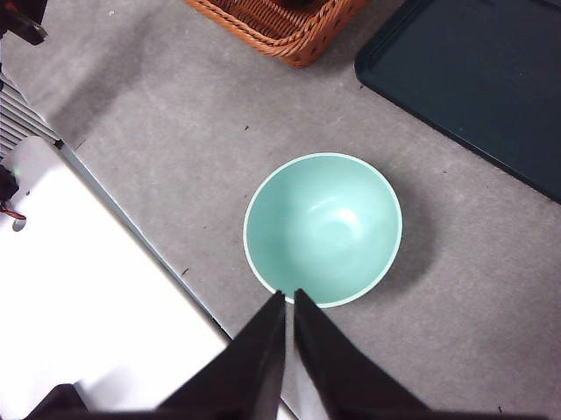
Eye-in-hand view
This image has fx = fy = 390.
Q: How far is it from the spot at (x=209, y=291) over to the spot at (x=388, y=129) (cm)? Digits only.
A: 22.1
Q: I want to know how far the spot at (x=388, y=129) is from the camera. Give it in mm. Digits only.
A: 363
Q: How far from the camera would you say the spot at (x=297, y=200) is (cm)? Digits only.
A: 34.0
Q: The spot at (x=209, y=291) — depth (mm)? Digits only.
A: 358
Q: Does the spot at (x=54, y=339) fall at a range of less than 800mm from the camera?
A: yes
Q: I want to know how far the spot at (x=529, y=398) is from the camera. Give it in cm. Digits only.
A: 26.5
